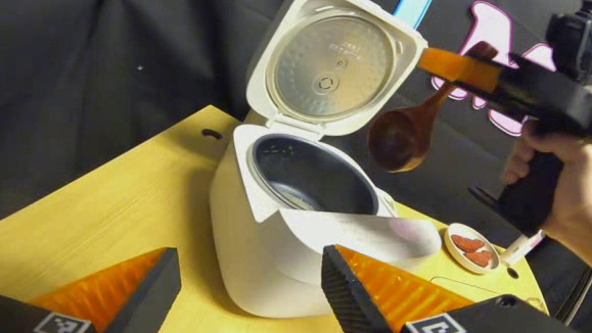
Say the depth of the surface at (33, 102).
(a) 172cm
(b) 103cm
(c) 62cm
(c) 62cm
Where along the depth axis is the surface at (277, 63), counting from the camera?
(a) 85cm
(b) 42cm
(b) 42cm
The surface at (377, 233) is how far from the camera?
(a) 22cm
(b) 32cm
(b) 32cm
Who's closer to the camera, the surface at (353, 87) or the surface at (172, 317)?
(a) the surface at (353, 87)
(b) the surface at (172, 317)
(b) the surface at (172, 317)
